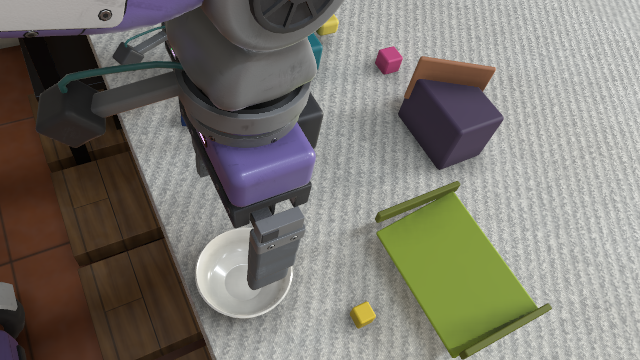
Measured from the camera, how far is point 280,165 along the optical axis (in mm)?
261

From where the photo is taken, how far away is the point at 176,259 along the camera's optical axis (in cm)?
66.5

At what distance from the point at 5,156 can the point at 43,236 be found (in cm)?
33.9

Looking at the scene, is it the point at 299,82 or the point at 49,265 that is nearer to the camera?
the point at 299,82

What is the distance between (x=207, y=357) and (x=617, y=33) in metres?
1.244

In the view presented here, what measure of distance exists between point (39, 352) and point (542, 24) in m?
1.477

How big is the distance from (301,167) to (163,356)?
1.272 m

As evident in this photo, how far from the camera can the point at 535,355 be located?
2.183 ft

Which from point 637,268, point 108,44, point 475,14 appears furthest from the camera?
point 475,14

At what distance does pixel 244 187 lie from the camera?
0.257 meters

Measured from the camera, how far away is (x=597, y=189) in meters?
0.844

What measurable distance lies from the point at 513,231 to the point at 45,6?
29.30 inches

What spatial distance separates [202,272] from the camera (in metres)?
0.627

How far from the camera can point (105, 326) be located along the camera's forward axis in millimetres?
1300

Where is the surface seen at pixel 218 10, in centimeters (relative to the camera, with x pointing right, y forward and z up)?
(-3.5, 17.4, 5.9)

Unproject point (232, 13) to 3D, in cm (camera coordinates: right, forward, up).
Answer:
(-3.1, 17.6, 5.9)

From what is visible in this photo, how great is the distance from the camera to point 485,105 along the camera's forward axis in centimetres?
77.0

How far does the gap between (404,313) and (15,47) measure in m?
1.881

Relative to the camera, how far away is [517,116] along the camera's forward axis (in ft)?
2.991

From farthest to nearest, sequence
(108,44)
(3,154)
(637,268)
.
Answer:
(3,154), (108,44), (637,268)

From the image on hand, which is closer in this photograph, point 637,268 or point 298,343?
point 298,343

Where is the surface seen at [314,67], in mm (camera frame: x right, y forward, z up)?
(-3, 239, 54)

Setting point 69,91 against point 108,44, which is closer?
point 69,91
